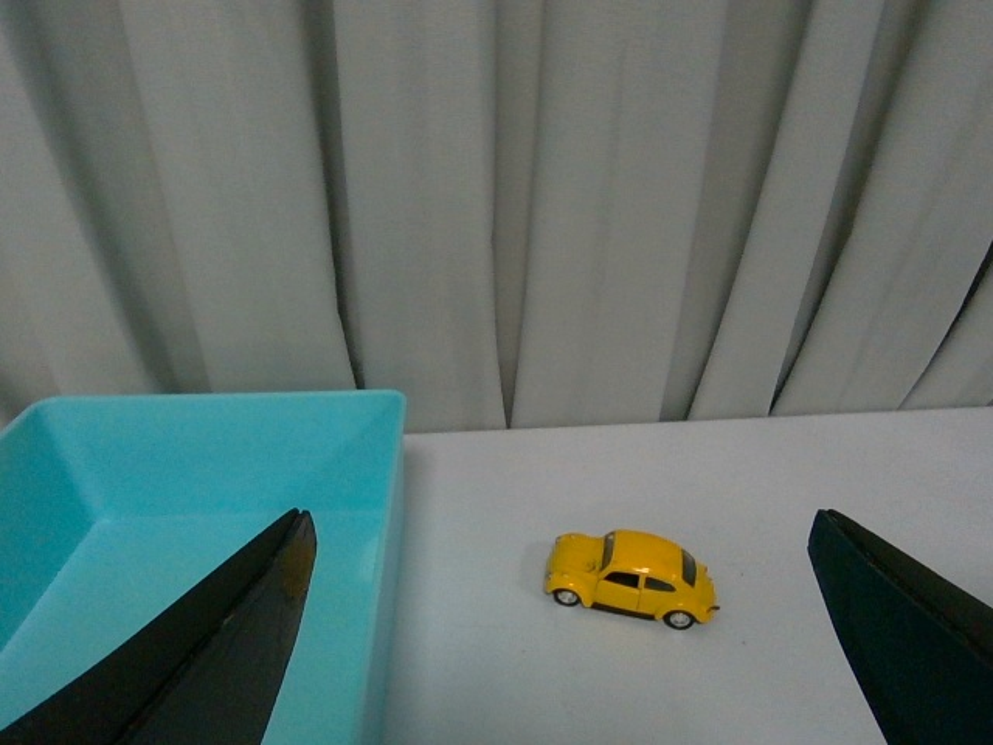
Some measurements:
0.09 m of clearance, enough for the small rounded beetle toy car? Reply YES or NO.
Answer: YES
